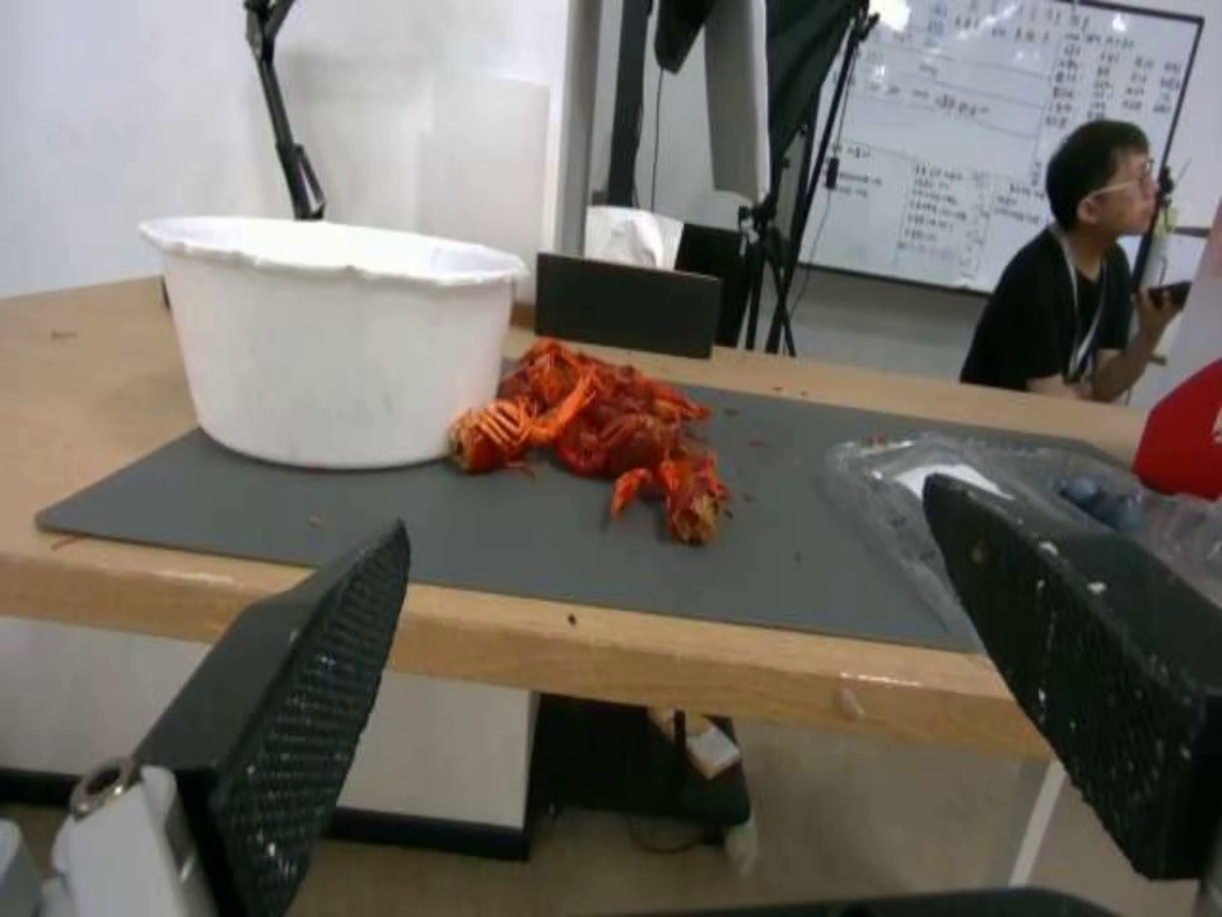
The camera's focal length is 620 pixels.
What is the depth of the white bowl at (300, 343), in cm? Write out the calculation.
Physical size: about 18.2 cm
Endpoints: (177, 333), (499, 360)
Size in pixels = sqrt((499 - 177)^2 + (360 - 333)^2) = 323 px
Distance = focal length * physical size / size in pixels = 620 * 18.2 / 323 = 34.9 cm
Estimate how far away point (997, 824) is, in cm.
133.1
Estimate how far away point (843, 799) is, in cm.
133.5
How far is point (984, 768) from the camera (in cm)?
147.4
